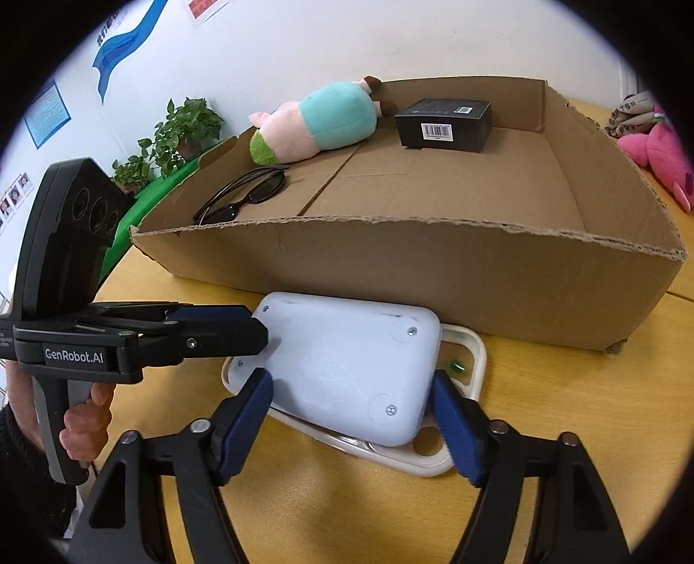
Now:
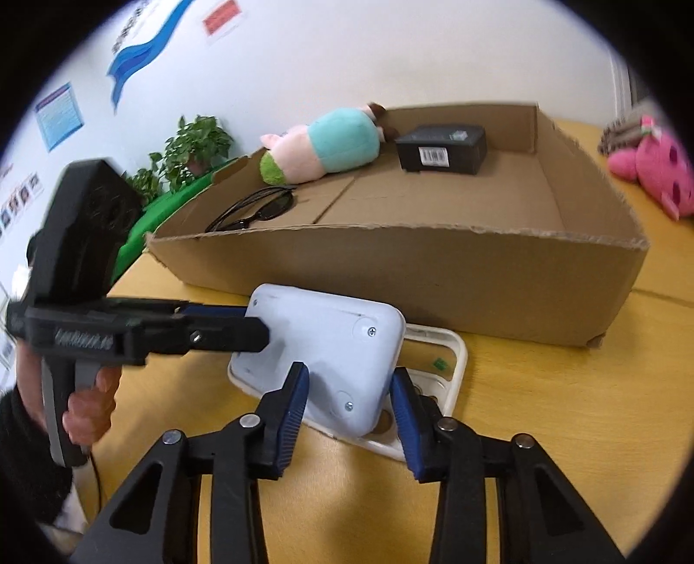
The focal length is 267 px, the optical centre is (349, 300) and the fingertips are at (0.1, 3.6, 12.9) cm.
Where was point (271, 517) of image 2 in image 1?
[260, 524]
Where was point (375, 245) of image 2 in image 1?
[381, 241]
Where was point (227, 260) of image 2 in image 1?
[213, 255]
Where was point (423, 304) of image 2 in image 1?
[435, 303]
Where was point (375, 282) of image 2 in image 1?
[382, 279]
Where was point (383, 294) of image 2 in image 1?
[391, 292]
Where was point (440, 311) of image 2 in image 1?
[454, 311]
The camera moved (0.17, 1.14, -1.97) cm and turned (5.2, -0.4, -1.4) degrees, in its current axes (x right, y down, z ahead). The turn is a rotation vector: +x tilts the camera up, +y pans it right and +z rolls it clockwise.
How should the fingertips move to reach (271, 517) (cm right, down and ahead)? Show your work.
Same point in image 1: (260, 524)
Lens distortion: too large to triangulate
Estimated depth ~ 10.3 cm
Right of the camera ~ -4.2 cm
Down from the camera ~ 11.6 cm
Offset = (right, down, depth) - fingertips = (-4.2, 11.6, 10.3) - (0.1, 3.6, 12.9) = (-4.3, 8.0, -2.6) cm
If I closed now, would that point be between the fingertips? no
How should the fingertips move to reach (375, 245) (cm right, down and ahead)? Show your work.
Same point in image 1: (381, 241)
Lens distortion: small
With the camera's turn undone = (381, 241) rotated by (-5.2, 0.4, 1.4) degrees = (383, 267)
Disparity in y = 267 - 245 = 22 px
Pixels from centre = 267 - 300 = -33 px
Depth = (focal length * move down - pixels from centre * move ahead) / disparity = (267 * 1.14 - (-33) * (-1.97)) / 22 = (304.38 - 65.01) / 22 = 239.37 / 22 = 10.9 cm
Right of the camera = (x - centre x) * depth / focal length = (375 - 349) * 10.9 / 267 = 1.1 cm
Down from the camera = (y - centre y) * depth / focal length = (245 - 300) * 10.9 / 267 = -2.2 cm
Offset = (right, down, depth) - fingertips = (1.1, -2.2, 10.9) - (0.1, 3.6, 12.9) = (1.0, -5.8, -2.0) cm
If I closed now, would that point be between the fingertips? no
